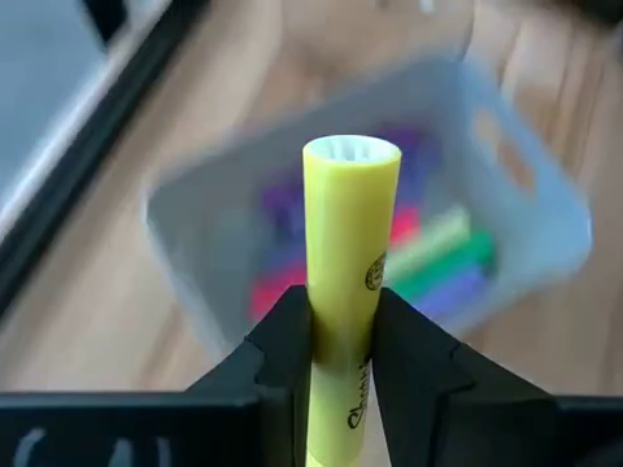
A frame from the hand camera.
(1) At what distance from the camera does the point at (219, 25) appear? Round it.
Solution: 12 inches.
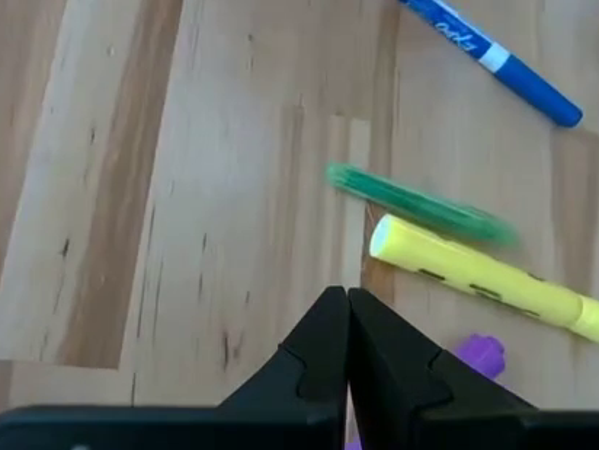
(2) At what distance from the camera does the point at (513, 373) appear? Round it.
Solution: 8 inches.
